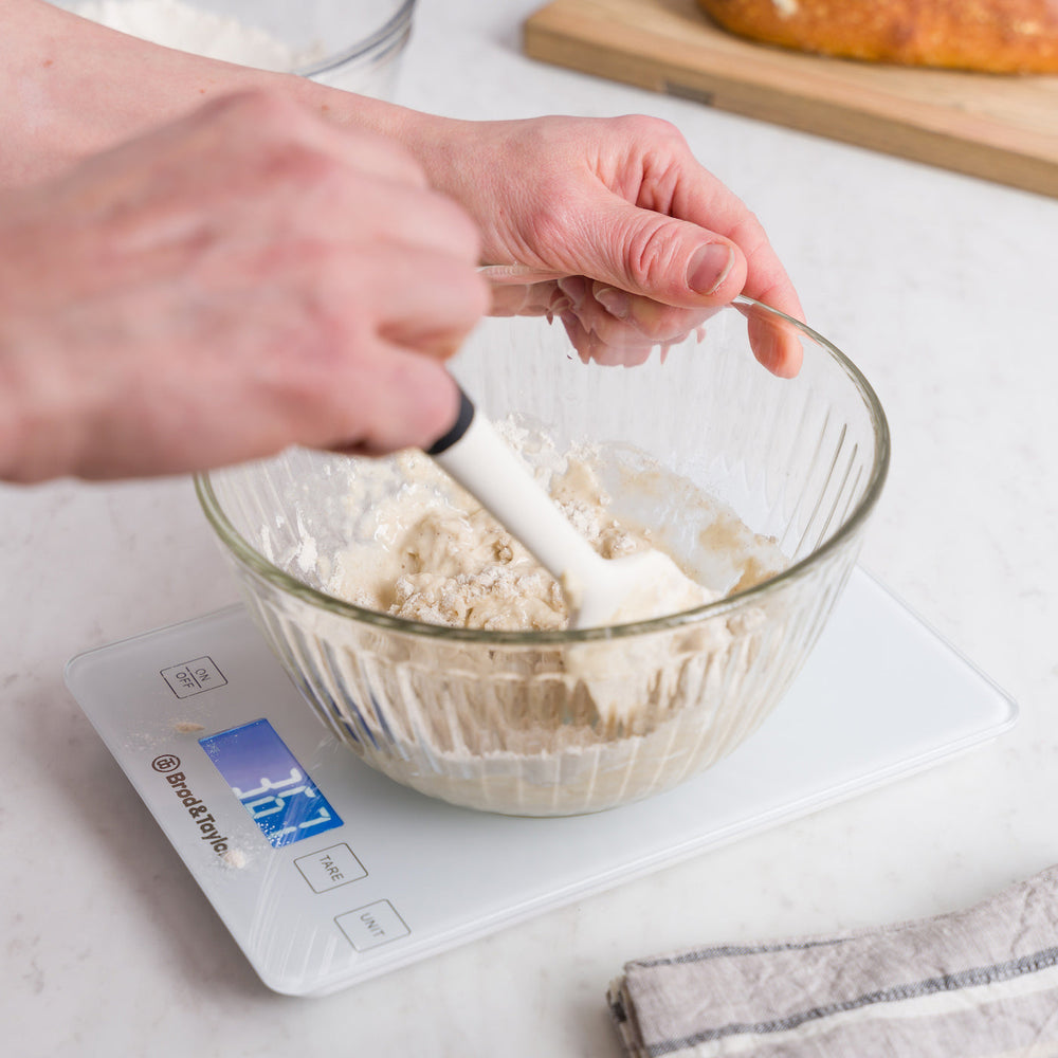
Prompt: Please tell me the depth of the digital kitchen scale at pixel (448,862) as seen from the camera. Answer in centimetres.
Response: About 46.8 cm from the camera.

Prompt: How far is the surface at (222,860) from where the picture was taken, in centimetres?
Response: It's about 46.7 cm away.

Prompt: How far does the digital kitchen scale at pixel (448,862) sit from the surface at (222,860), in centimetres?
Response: About 5.7 cm.

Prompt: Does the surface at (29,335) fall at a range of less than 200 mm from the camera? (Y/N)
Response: N

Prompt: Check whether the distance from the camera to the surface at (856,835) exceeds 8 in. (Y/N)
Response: Y

